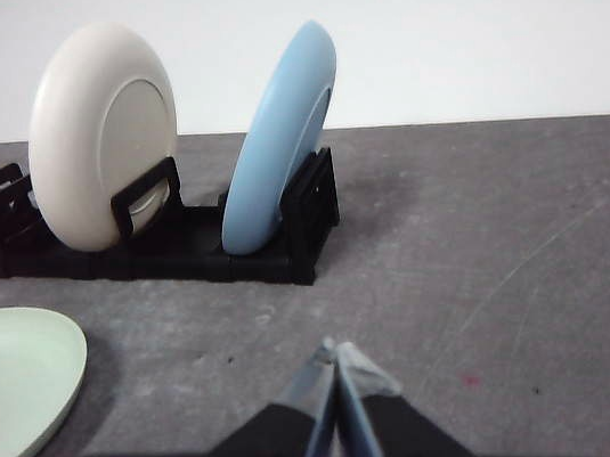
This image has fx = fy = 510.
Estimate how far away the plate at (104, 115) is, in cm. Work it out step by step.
Real size ≈ 16.7 cm
Edges: (42, 216), (150, 48)
Size in pixels = √((150 - 42)² + (216 - 48)²) = 200 px
Distance = focal length × real size / size in pixels = 510 × 16.7 / 200 = 42.6 cm
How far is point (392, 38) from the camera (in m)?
0.708
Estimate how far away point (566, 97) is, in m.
0.700
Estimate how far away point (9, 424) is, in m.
0.321
